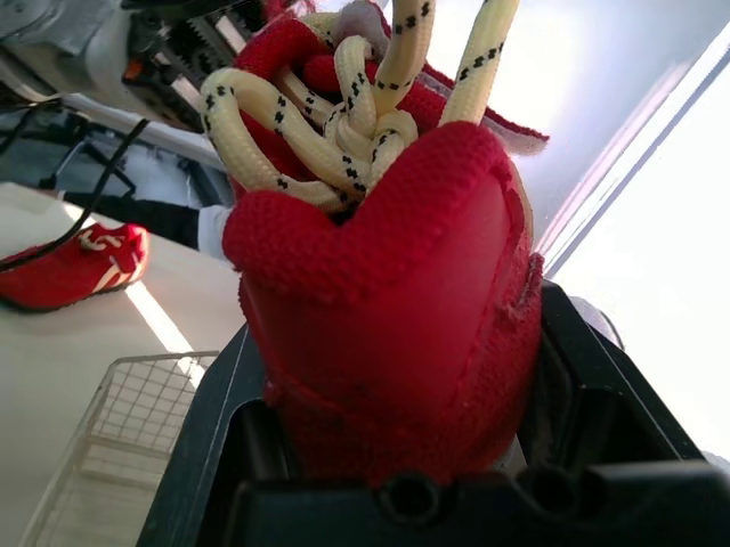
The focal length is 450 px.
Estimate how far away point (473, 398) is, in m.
0.06
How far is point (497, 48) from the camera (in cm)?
6.5
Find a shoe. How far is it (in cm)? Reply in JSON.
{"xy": [394, 313], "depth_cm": 5.9}
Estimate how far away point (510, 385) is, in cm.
6.6
